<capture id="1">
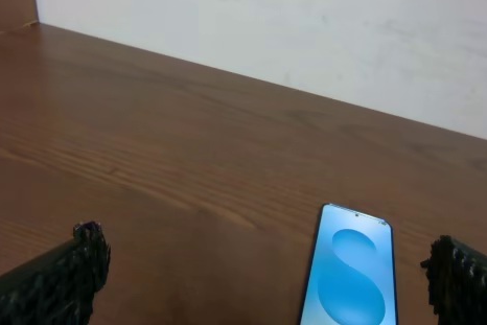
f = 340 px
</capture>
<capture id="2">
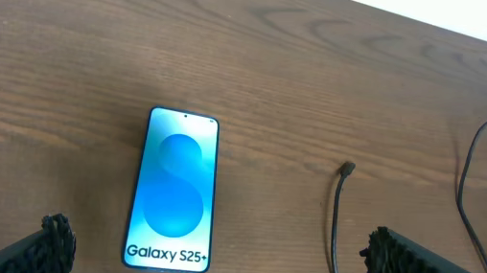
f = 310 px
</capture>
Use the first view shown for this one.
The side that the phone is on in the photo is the right.
